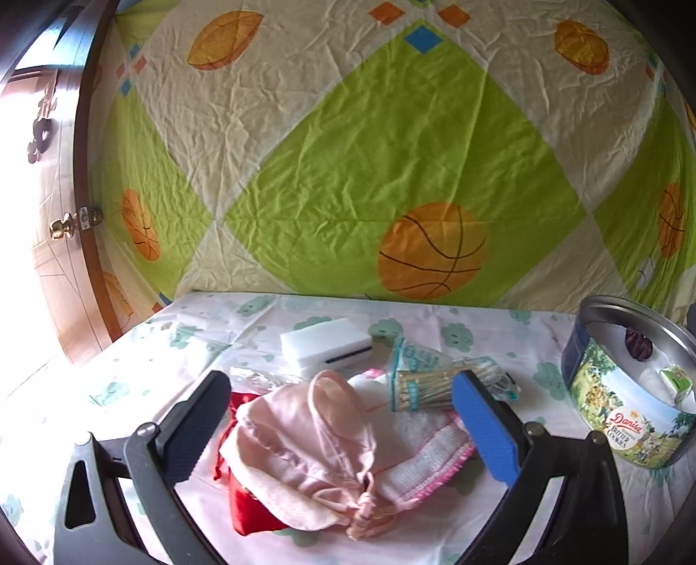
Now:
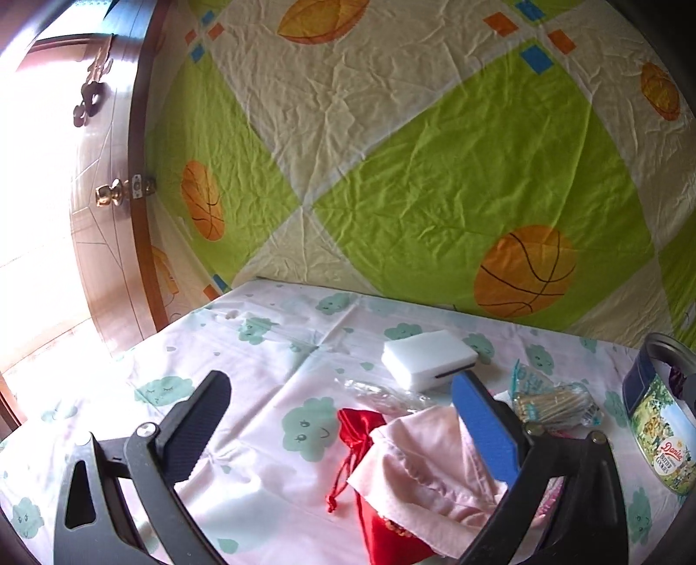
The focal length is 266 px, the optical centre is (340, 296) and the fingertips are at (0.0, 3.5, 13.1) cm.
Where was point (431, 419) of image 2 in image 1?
[286, 396]
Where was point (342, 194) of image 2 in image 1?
[245, 205]
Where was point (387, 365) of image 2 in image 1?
[285, 355]
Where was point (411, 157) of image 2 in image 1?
[298, 160]
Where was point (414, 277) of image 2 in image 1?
[319, 272]
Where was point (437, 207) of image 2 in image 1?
[328, 203]
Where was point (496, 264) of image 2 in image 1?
[394, 248]
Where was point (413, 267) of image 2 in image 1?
[316, 262]
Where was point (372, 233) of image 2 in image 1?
[274, 236]
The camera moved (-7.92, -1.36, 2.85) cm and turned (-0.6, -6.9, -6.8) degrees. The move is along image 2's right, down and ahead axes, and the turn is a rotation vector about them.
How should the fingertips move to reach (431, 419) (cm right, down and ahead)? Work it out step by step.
Match in image 1: (286, 396)
Lens distortion: too large to triangulate
Estimated depth: about 14.4 cm
Right of the camera: about 5.6 cm
Down from the camera: about 7.5 cm
Offset = (right, down, depth) - fingertips = (5.6, 7.5, 14.4) - (0.0, 3.5, 13.1) = (5.6, 4.0, 1.3) cm
Between the fingers? no
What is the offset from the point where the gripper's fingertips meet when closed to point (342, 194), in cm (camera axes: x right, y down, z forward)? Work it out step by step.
Match in image 1: (245, 205)
Lens distortion: too large to triangulate
Estimated depth: about 32.9 cm
Right of the camera: about 0.3 cm
Down from the camera: about -13.3 cm
Offset = (right, down, depth) - fingertips = (0.3, -13.3, 32.9) - (0.0, 3.5, 13.1) = (0.3, -16.8, 19.8) cm
Between the fingers? no
